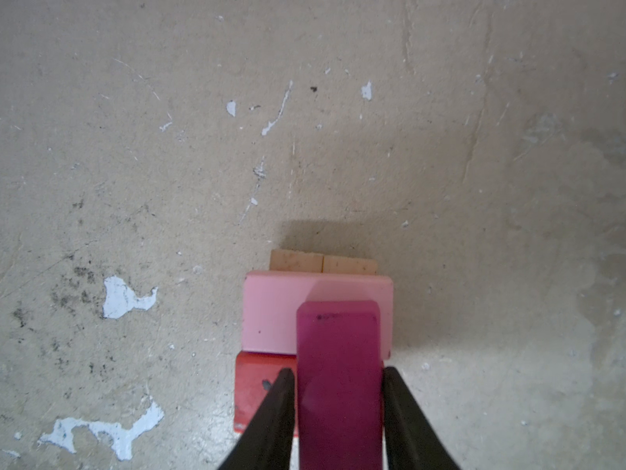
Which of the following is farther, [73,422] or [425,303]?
[73,422]

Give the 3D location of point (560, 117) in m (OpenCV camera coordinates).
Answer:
(0.122, -0.055, 0.120)

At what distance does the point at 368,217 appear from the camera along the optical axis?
0.132m

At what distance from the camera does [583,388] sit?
11.6cm

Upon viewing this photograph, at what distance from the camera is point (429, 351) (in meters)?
0.127

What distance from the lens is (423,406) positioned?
0.415 ft

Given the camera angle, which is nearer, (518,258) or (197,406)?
(518,258)

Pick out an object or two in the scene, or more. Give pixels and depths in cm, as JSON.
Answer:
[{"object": "pink brick", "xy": [274, 313], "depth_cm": 10.9}, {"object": "magenta brick", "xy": [339, 345], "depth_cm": 8.6}, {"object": "red brick", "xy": [258, 386], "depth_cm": 10.9}]

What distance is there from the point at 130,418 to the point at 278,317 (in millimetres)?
108

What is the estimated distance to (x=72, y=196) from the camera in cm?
15.6

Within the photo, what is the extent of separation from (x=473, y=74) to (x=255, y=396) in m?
0.173

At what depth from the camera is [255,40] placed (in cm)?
14.3

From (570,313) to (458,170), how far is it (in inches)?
3.31

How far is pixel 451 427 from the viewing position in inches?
4.89

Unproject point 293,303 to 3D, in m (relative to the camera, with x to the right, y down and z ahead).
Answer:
(-0.007, 0.026, 0.108)

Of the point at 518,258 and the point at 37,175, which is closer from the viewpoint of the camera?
the point at 518,258

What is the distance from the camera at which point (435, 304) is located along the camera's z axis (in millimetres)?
127

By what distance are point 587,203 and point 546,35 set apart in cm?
8.1
